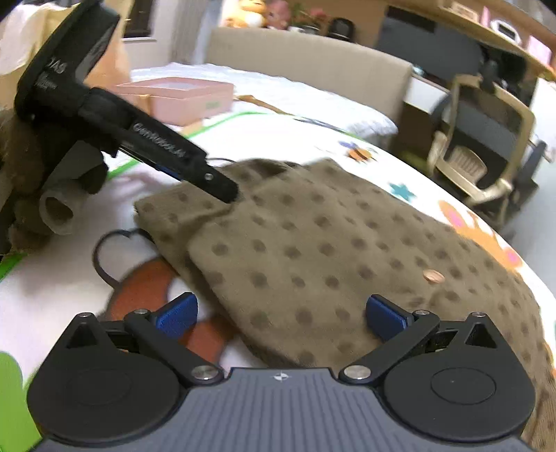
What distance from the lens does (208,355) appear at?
121mm

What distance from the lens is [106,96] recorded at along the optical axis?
10.2cm

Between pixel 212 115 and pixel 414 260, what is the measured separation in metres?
0.45

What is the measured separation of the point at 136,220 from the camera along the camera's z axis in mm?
179

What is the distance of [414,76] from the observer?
1072 millimetres

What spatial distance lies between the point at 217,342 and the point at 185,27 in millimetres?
2950

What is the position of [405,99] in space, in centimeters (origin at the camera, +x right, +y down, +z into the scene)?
(67.3, -72.9, 115.5)

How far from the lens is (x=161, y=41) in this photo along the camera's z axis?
1867 mm

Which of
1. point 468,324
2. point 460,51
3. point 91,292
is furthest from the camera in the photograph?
point 460,51

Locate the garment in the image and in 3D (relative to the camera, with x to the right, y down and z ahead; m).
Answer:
[330, 250], at (0.032, 0.012, 0.168)

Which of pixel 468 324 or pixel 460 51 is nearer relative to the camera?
pixel 468 324

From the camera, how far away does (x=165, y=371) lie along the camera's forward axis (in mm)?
52

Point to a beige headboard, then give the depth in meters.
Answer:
[312,58], 1.249 meters

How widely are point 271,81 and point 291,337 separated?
1.29 m

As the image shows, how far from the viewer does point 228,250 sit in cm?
15.1

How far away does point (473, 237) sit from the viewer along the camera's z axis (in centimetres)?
29.9

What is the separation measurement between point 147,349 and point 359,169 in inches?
14.72

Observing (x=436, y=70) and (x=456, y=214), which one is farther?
(x=436, y=70)

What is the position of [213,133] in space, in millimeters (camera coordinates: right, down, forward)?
(-105, -152, 365)
